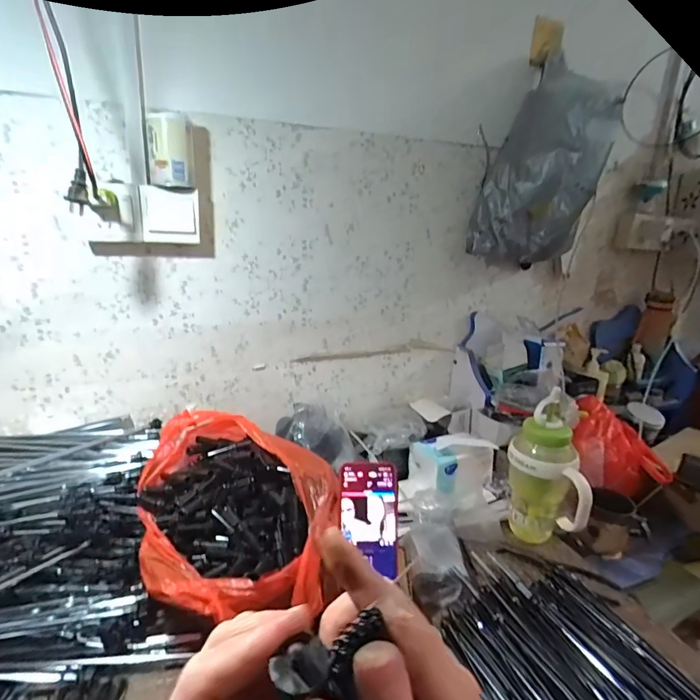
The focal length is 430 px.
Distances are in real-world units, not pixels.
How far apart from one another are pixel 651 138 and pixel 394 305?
822 mm

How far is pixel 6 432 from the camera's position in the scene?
2.413ft

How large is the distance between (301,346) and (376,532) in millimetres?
428

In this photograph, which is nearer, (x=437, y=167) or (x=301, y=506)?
(x=301, y=506)

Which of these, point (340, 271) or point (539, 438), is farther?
point (340, 271)

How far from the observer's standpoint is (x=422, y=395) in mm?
1033

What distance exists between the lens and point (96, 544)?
1.925 ft

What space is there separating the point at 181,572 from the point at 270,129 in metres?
0.69

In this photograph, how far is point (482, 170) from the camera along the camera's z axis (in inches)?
36.31

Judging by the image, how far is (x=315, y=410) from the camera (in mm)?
865

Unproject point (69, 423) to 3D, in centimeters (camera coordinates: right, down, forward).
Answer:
(-50.6, 13.3, 77.2)

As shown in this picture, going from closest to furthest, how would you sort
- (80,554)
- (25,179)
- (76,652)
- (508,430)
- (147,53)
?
(76,652)
(80,554)
(25,179)
(147,53)
(508,430)

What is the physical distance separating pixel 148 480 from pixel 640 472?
908 millimetres

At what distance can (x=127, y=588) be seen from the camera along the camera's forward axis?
53.2cm

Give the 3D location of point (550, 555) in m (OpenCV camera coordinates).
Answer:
(0.330, 0.337, 0.703)

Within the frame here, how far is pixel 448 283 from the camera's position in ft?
3.23

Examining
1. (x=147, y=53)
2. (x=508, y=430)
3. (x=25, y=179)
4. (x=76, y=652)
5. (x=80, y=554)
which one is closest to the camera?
(x=76, y=652)

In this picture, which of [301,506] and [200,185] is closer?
[301,506]

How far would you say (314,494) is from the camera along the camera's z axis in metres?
0.59

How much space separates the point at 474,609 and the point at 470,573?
7.3 centimetres

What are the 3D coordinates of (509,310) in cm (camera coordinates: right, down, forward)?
(38.2, -9.4, 102.9)

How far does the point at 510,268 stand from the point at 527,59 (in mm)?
441

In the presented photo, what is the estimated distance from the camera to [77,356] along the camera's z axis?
739 millimetres
